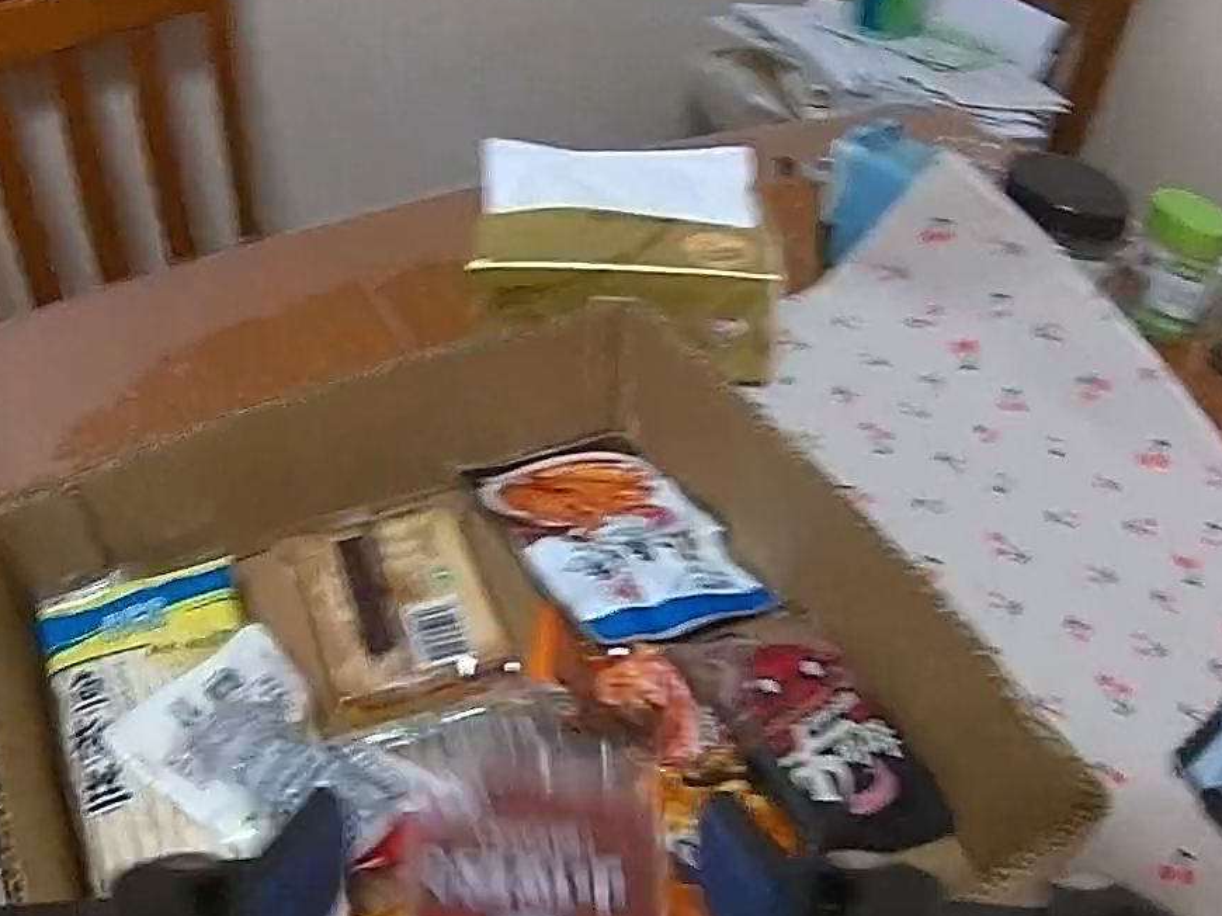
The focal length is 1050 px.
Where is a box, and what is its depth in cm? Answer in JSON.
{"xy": [534, 264], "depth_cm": 42.3}
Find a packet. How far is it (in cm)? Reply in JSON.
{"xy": [620, 550], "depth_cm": 34.7}
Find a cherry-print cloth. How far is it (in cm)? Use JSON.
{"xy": [955, 371], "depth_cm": 46.0}
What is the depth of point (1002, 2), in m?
1.12
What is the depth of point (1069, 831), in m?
0.22
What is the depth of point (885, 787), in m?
0.28
